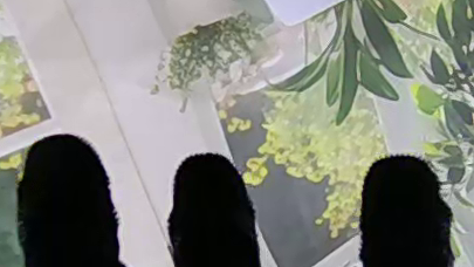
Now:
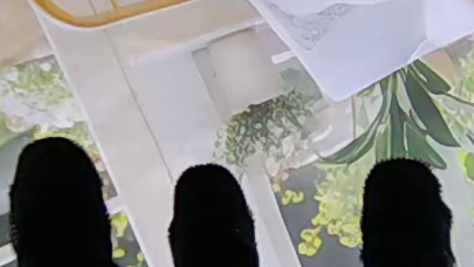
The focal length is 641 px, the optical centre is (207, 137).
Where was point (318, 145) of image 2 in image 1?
[268, 72]
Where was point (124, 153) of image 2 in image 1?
[59, 75]
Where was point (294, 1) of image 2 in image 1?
out of view
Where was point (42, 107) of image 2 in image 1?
out of view
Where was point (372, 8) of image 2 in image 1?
out of view
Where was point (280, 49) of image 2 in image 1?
out of view
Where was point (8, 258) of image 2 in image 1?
out of view
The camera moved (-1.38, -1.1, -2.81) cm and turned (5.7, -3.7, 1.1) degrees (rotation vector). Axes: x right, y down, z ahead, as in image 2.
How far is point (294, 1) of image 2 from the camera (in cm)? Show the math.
Match in image 1: out of view, so can't triangulate
Depth ≈ 59.7 cm
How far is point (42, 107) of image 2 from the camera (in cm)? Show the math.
Match in image 1: out of view, so can't triangulate
Depth ≈ 50.7 cm
